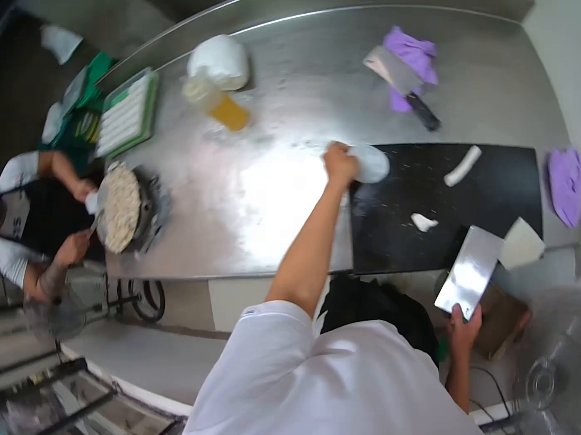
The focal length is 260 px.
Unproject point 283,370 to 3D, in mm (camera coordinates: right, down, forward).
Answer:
(-13, 158, 232)

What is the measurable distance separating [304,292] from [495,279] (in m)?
1.116

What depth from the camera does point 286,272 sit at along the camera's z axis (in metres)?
0.376

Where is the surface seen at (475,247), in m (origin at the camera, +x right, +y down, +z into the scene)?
(0.407, 0.061, 0.455)

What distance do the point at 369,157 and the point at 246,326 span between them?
46.0 centimetres

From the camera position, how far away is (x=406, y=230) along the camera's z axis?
1.798 feet

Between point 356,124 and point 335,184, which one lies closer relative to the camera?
point 335,184

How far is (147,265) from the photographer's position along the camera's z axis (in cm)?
80.3

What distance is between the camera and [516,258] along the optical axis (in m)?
0.436

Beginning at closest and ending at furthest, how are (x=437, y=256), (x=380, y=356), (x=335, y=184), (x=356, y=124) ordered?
(x=380, y=356)
(x=335, y=184)
(x=437, y=256)
(x=356, y=124)

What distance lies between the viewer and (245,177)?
0.685 meters

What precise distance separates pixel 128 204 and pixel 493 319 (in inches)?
59.12

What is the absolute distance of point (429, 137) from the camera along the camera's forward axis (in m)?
0.552

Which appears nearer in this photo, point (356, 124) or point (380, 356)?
point (380, 356)

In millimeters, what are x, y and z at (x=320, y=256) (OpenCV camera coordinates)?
(48, 63, 406)

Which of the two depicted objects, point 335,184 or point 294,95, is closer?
point 335,184

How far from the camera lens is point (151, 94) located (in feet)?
2.552

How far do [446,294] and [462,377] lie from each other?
19.3 centimetres

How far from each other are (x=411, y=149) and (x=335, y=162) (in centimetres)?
21.9

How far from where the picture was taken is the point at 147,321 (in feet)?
5.671

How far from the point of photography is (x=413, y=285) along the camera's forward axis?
4.115 ft

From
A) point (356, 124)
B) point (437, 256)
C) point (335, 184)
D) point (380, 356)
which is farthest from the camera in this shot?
point (356, 124)

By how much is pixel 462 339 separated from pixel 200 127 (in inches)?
35.57
